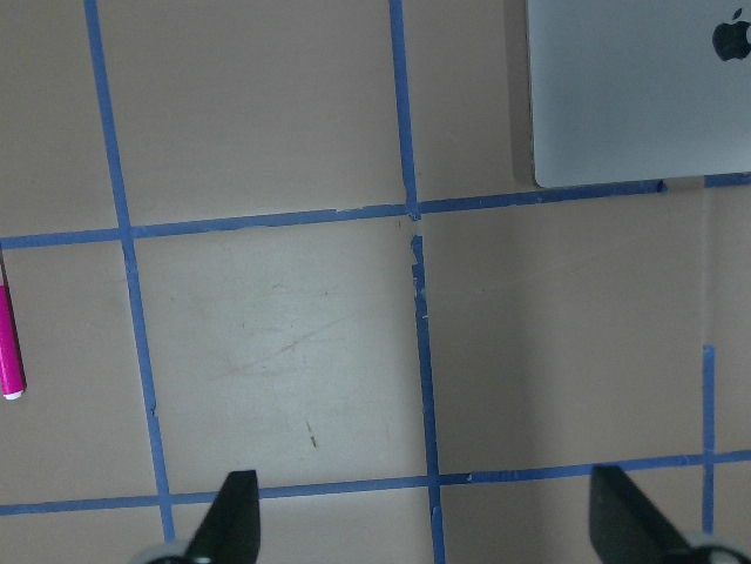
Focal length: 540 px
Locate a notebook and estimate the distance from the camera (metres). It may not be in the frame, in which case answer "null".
635,94, 0.426m
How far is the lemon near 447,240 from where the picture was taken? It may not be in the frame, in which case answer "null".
null
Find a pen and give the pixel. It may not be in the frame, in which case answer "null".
5,341
